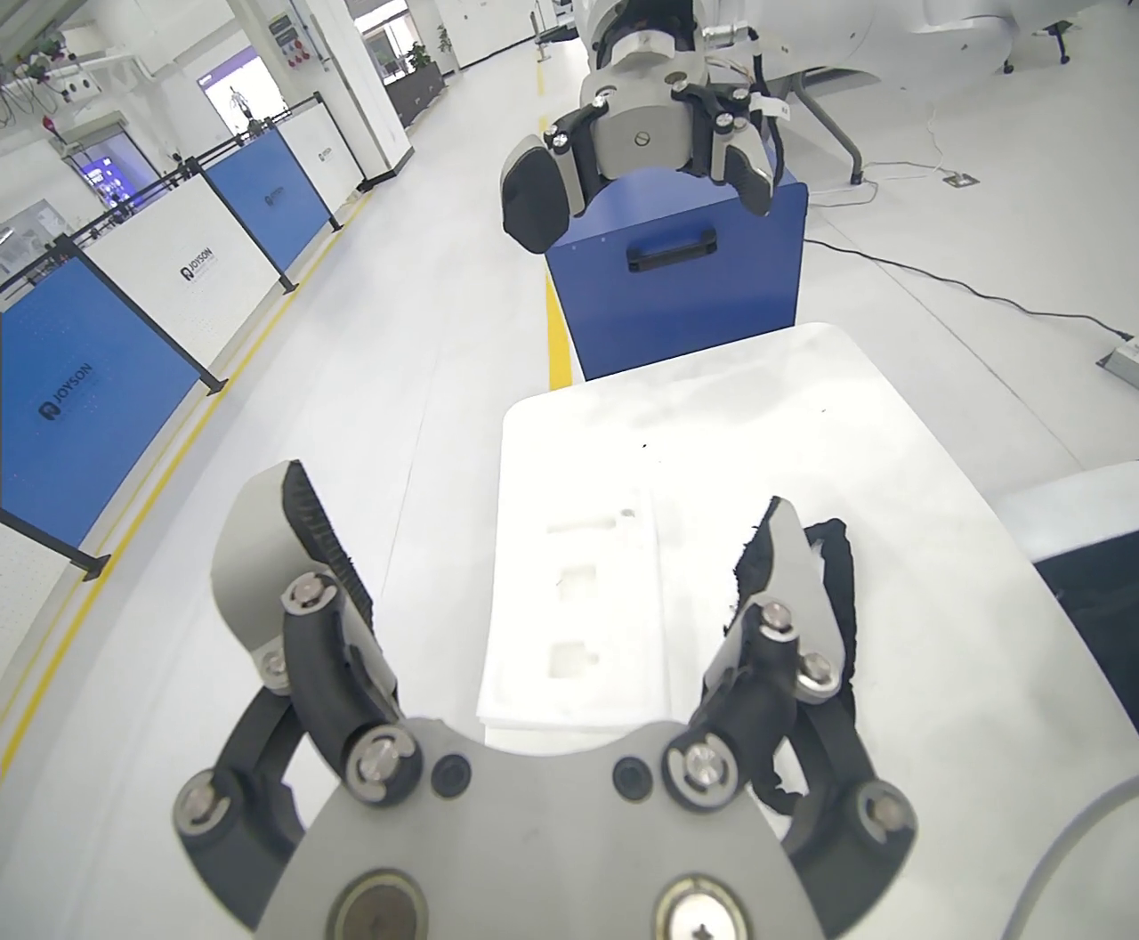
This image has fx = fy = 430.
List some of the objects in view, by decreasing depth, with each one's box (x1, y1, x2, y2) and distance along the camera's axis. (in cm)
- green potted plant: [409, 43, 433, 70], 553.9 cm
- white barrier panel: [278, 103, 362, 212], 444.6 cm
- blue barrier panel: [206, 130, 328, 271], 371.7 cm
- white barrier panel: [84, 176, 278, 366], 299.3 cm
- blue metal cabinet: [546, 169, 808, 379], 68.3 cm

